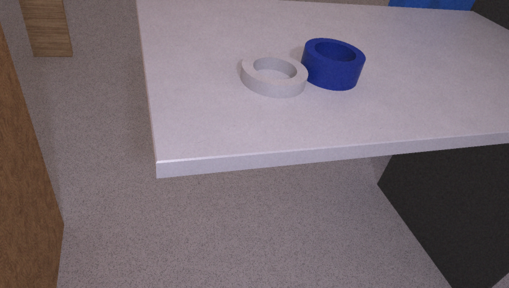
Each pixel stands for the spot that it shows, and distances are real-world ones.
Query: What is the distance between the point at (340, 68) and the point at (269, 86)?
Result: 130 millimetres
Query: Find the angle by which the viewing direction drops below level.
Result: 39 degrees
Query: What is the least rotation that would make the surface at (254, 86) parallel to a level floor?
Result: 90 degrees
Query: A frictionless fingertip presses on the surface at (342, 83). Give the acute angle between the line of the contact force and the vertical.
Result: 90 degrees
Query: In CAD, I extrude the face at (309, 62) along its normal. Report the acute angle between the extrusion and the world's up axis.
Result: 90 degrees
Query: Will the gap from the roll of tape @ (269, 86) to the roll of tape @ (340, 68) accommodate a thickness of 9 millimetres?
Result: no
